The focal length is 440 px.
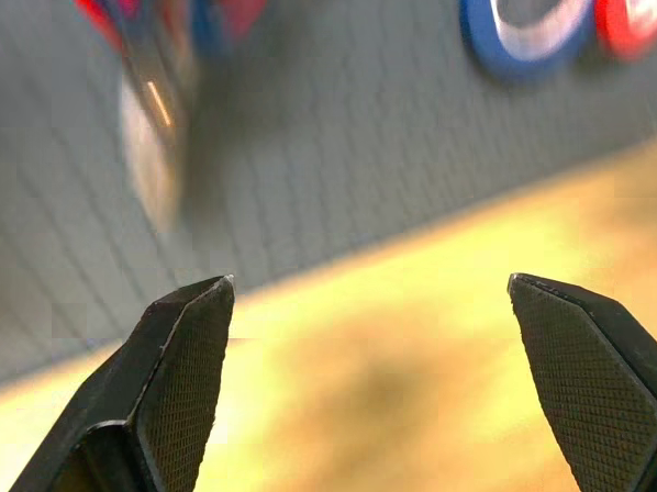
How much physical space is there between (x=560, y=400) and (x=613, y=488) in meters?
0.018

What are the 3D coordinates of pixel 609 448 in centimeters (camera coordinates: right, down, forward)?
(4.4, 3.2, 6.7)

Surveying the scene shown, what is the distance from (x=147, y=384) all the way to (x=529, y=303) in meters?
0.079

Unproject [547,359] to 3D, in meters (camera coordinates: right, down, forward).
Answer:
(0.045, 0.023, 0.088)

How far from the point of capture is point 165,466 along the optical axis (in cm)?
6.5

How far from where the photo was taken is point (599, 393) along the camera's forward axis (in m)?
0.070

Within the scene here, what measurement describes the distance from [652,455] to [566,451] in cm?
2.3

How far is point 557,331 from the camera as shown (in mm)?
84

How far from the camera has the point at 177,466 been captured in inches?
2.69

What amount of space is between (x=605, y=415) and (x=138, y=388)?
7.2 cm

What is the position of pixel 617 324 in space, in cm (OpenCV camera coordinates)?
(4.9, 1.3, 7.2)

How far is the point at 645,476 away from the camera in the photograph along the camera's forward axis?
0.198 feet

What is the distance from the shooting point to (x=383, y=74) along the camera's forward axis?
30.8 cm

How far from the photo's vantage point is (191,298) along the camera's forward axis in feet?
0.269

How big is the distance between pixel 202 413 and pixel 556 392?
68 millimetres

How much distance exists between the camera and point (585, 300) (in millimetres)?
79

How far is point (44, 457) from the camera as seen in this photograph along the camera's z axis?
0.054 meters
